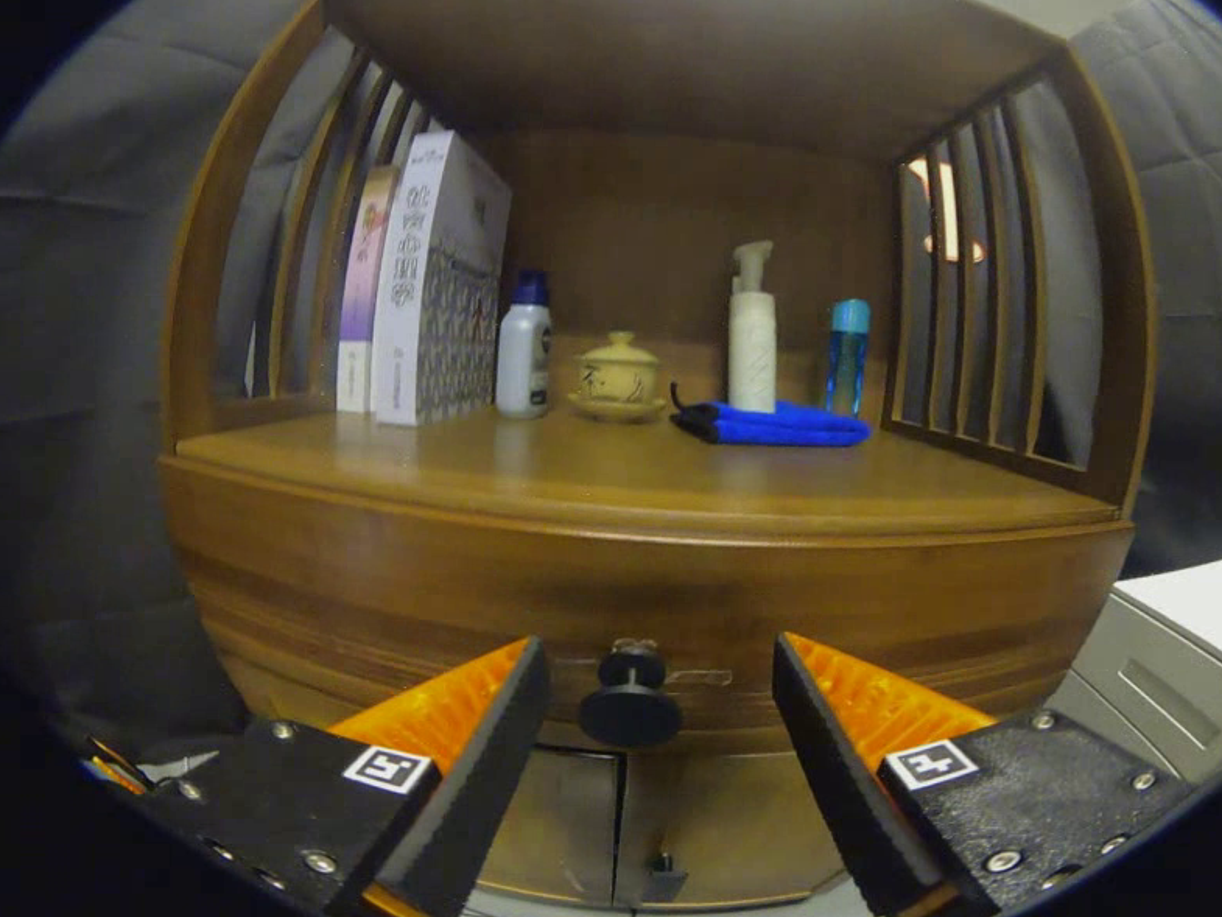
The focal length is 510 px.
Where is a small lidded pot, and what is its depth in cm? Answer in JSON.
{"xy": [618, 377], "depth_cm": 40.5}
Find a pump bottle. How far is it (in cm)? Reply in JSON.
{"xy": [752, 330], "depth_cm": 44.2}
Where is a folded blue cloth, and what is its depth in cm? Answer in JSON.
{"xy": [776, 425], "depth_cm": 36.6}
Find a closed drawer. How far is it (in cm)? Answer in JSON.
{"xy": [394, 595], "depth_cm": 18.7}
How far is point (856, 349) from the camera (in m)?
0.433
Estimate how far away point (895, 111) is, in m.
0.358
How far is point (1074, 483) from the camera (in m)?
0.232
